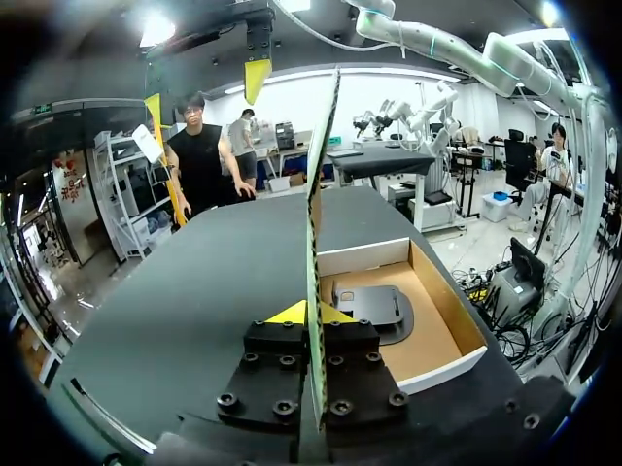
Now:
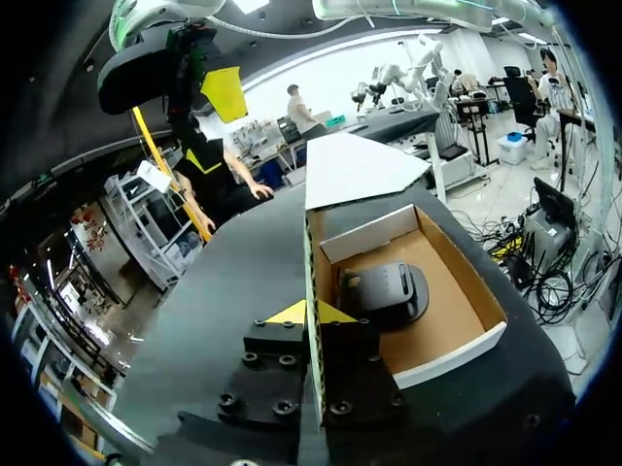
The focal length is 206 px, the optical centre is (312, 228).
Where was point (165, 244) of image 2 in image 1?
[136, 215]
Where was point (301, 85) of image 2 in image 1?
[309, 97]
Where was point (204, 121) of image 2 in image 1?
[208, 105]
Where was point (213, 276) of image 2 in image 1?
[187, 261]
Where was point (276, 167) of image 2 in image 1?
[261, 170]
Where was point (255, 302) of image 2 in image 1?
[233, 298]
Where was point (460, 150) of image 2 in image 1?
[444, 198]
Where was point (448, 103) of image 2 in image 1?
[445, 151]
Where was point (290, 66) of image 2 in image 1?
[304, 75]
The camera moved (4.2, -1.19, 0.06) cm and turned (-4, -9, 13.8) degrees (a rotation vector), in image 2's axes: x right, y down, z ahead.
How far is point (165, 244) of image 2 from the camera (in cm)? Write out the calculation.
Same point in image 1: (136, 215)
Lens distortion: too large to triangulate
Depth by eye ≈ 244.3 cm
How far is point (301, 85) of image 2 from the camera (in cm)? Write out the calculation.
Same point in image 1: (309, 97)
Lens distortion: too large to triangulate
Depth by eye ≈ 381.3 cm
